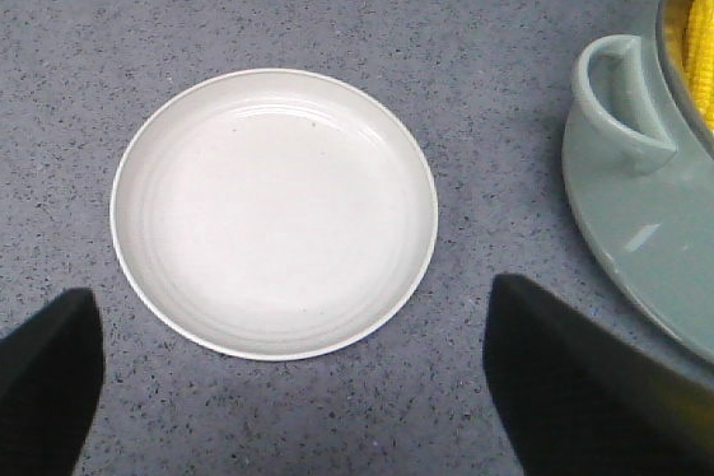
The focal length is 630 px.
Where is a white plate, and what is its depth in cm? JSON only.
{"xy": [274, 197], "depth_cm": 40.3}
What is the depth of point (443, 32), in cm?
49.8
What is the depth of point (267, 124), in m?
0.43
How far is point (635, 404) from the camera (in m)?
0.08
